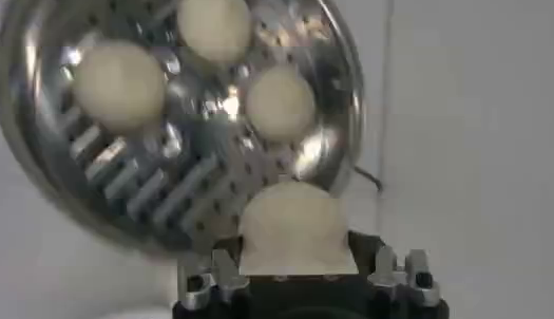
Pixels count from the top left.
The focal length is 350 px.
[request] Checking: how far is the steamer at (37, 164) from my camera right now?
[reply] Around 23.6 cm.
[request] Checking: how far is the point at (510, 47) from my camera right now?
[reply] Around 72.4 cm.
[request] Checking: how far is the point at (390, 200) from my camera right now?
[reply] Around 58.0 cm.
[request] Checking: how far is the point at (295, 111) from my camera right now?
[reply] Around 33.3 cm.
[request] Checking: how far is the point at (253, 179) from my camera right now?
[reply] Around 35.3 cm.
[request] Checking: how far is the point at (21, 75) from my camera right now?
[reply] Around 25.5 cm.
